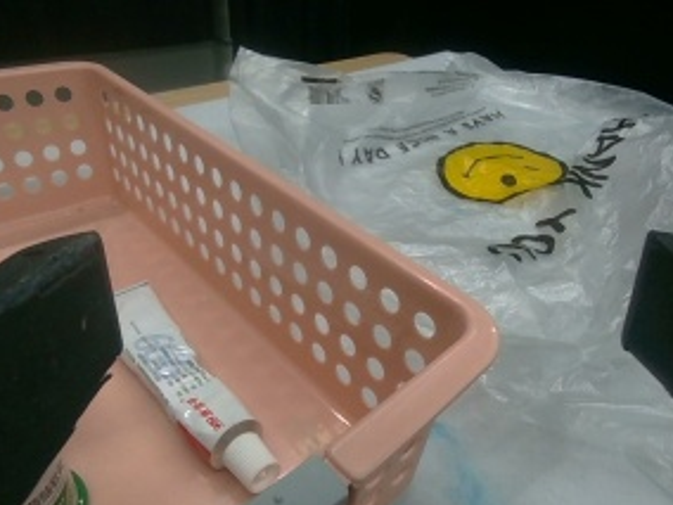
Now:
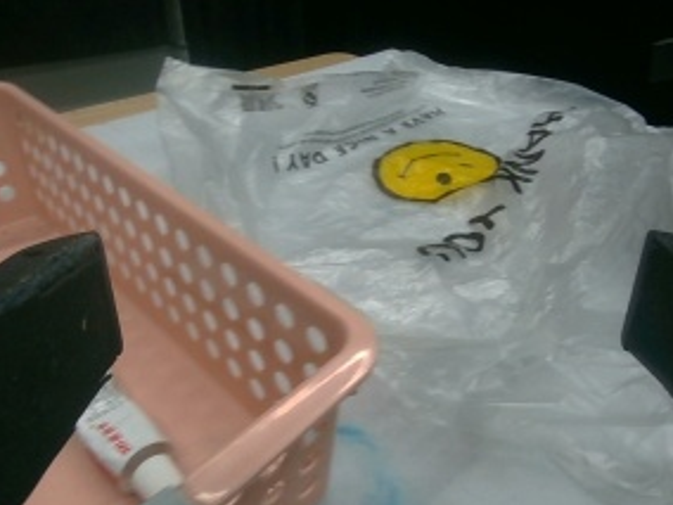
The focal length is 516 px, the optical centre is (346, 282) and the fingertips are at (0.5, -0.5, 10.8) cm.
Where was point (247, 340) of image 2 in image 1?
[340, 324]
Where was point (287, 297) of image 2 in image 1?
[396, 282]
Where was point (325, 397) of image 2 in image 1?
[455, 380]
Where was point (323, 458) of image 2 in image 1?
[419, 446]
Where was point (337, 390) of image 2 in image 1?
[466, 375]
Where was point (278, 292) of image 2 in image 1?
[385, 277]
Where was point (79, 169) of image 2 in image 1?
[167, 149]
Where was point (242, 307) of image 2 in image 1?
[340, 290]
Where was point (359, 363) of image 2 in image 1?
[483, 351]
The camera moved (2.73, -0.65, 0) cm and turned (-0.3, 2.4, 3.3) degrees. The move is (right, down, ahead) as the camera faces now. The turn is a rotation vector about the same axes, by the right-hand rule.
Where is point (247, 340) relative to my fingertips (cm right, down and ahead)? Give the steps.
Match in image 1: (340, 324)
Lens distortion: small
Corrected for the turn = (340, 324) rotated by (0.3, -2.4, -3.3) degrees = (321, 322)
Parallax in x = 321 − 247 = 74 px
Pixels from centre = 321 − 346 = -25 px
Depth = (focal length × move right − pixels from centre × move ahead) ÷ parallax = (516 × 2.73 − (-25) × 0) ÷ 74 = (1408.68 − 0) ÷ 74 = 1408.68 ÷ 74 = 19.0 cm
Right of the camera = (x − centre x) × depth ÷ focal length = (247 − 346) × 19.0 ÷ 516 = -3.6 cm
Down from the camera = (y − centre y) × depth ÷ focal length = (340 − 282) × 19.0 ÷ 516 = 2.1 cm
Offset = (right, down, depth) − fingertips = (-3.6, 2.1, 19.0) − (0.5, -0.5, 10.8) = (-4.1, 2.6, 8.2) cm
Would the fingertips close on that exact spot? no
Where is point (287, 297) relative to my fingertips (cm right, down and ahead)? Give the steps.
Match in image 1: (396, 282)
Lens distortion: small
Corrected for the turn = (396, 282) rotated by (0.3, -2.4, -3.3) degrees = (374, 277)
Parallax in x = 374 − 287 = 87 px
Pixels from centre = 374 − 346 = 28 px
Depth = (focal length × move right − pixels from centre × move ahead) ÷ parallax = (516 × 2.73 − 28 × 0) ÷ 87 = (1408.68 − 0) ÷ 87 = 1408.68 ÷ 87 = 16.2 cm
Right of the camera = (x − centre x) × depth ÷ focal length = (287 − 346) × 16.2 ÷ 516 = -1.9 cm
Down from the camera = (y − centre y) × depth ÷ focal length = (297 − 282) × 16.2 ÷ 516 = 0.5 cm
Offset = (right, down, depth) − fingertips = (-1.9, 0.5, 16.2) − (0.5, -0.5, 10.8) = (-2.4, 1.0, 5.4) cm
Would the fingertips close on that exact spot? no
